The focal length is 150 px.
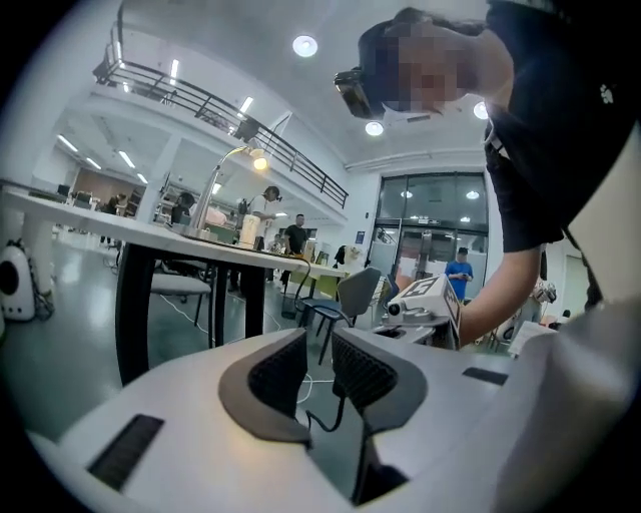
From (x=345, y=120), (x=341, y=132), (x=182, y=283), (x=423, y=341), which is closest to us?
(x=423, y=341)

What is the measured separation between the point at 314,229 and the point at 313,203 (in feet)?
7.75

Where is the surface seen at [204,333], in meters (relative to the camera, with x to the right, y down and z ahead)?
(-0.900, 0.596, 0.939)

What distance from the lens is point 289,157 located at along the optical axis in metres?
3.73

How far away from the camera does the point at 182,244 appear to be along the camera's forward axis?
5.66 inches

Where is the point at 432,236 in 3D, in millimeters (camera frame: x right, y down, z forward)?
(3205, -566, 3788)

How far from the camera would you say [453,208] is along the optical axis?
346.8 centimetres

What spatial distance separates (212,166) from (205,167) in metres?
0.26

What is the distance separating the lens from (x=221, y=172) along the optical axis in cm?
315.9

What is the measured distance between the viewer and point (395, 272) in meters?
4.33

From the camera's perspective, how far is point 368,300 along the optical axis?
45.61 inches

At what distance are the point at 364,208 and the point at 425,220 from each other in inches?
80.30

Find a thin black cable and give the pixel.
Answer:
(329, 430)

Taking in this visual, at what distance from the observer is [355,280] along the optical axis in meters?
0.98

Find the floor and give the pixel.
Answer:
(60, 351)

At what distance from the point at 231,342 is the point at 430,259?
4.70m

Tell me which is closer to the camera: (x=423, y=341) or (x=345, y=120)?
(x=423, y=341)

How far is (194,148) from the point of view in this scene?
207.1 centimetres

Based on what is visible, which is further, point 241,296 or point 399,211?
point 399,211
